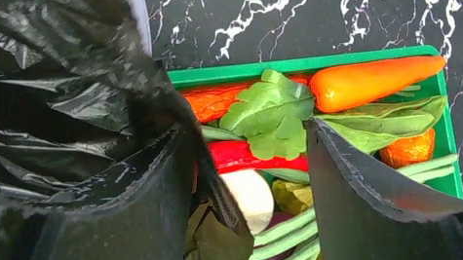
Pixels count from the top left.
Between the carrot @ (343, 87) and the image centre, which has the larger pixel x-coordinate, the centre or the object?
The object
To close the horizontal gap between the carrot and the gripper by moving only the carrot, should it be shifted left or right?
Left
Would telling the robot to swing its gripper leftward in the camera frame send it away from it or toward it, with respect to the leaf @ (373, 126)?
Away from it
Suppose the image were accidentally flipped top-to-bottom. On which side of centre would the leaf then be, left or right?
Right
